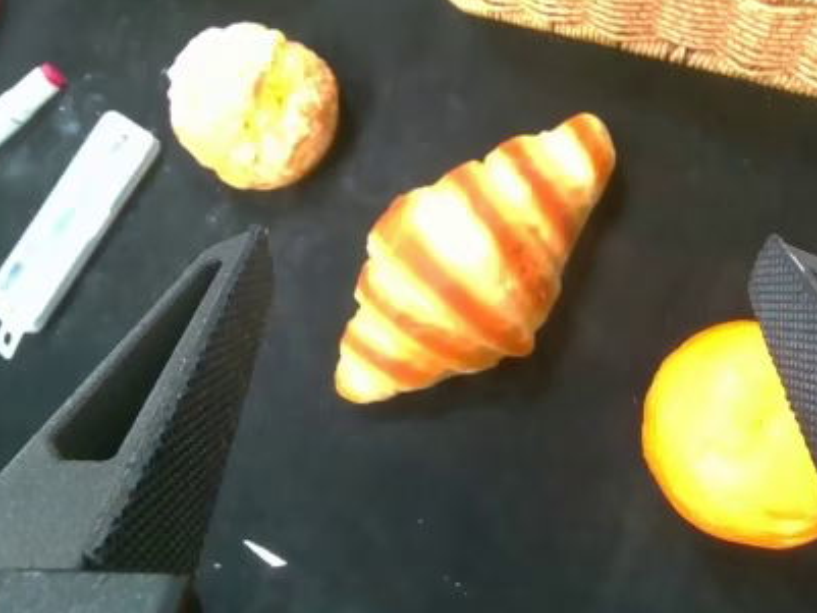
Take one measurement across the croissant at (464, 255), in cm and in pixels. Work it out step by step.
Real size ≈ 8.0 cm
Opposite edges: (379, 218), (558, 296)
Apparent size = √((558 − 379)² + (296 − 218)²) = 195 px
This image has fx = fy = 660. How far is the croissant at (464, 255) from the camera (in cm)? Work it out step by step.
Distance = focal length × real size / apparent size = 660 × 8.0 / 195 = 27.1 cm
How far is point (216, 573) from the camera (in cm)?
29.8
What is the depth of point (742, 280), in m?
0.26
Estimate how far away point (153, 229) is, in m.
0.35
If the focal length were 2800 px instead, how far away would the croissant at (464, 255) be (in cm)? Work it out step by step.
Distance = focal length × real size / apparent size = 2800 × 8.0 / 195 = 114.9 cm
